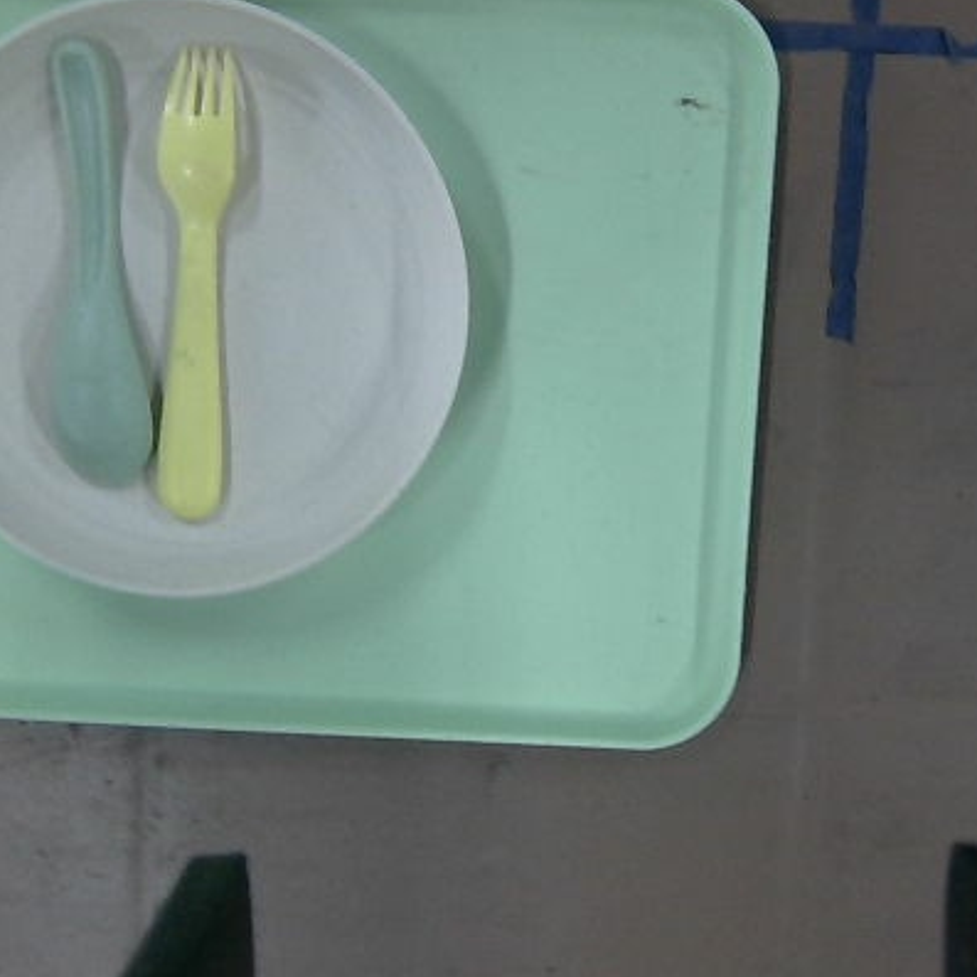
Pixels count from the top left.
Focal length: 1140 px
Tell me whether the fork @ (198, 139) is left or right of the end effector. Left.
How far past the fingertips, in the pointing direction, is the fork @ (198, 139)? 23.6 centimeters.
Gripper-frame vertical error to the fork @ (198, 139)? Up: 14.7 centimeters.
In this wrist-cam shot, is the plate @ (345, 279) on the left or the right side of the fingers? Left.
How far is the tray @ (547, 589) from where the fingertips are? 25.5 centimeters.
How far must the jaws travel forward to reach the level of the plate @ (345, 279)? 25.2 centimeters.
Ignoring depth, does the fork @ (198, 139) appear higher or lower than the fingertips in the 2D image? Higher.
